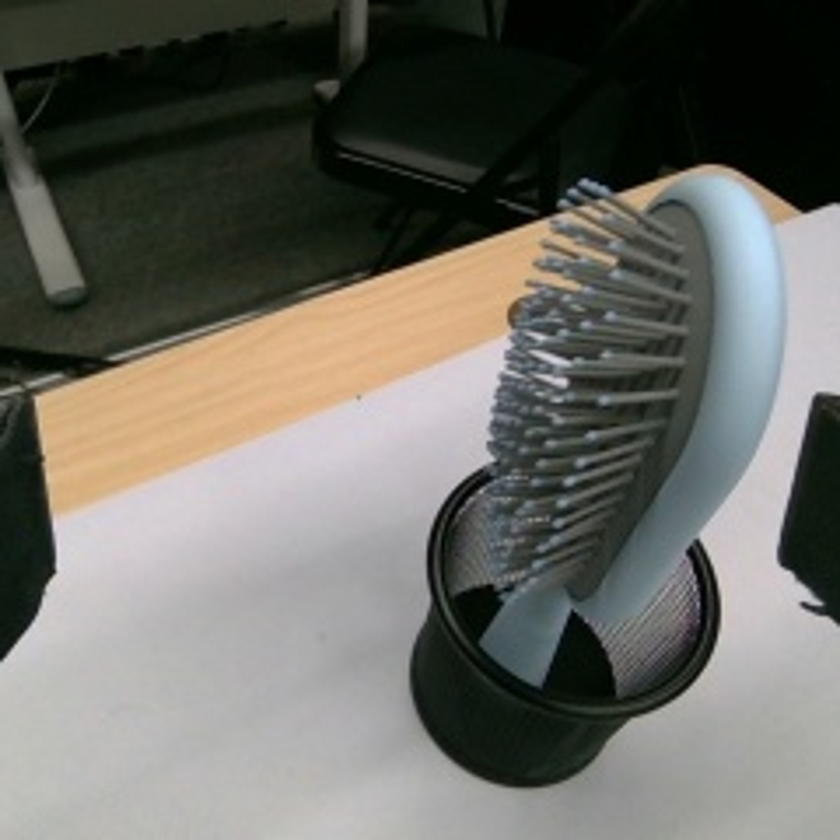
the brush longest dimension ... 4.1 inches.
